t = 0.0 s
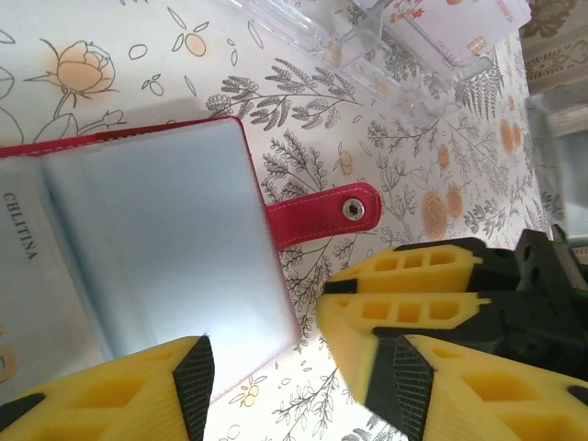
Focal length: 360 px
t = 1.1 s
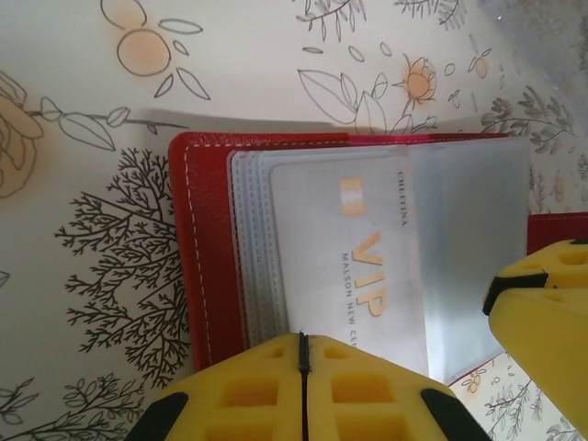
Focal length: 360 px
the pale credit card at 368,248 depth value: 113 millimeters
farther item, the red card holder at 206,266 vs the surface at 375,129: The surface at 375,129
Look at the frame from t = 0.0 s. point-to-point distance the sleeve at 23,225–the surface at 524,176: 504 millimeters
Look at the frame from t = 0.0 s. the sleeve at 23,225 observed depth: 94 millimeters
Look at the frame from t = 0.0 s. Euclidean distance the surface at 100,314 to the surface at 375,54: 221 millimeters
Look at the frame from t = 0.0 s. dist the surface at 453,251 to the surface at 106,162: 135 millimeters
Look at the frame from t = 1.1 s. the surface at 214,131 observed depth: 97 millimeters
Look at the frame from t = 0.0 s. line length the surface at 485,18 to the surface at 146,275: 233 millimeters
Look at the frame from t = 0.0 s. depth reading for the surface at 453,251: 152 millimeters
